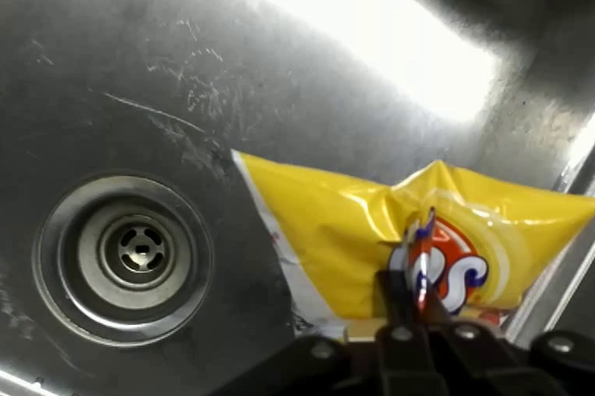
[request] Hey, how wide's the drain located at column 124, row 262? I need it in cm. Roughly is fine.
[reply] That'd be about 11 centimeters.
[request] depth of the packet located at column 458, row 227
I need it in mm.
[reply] It's 159 millimeters away.
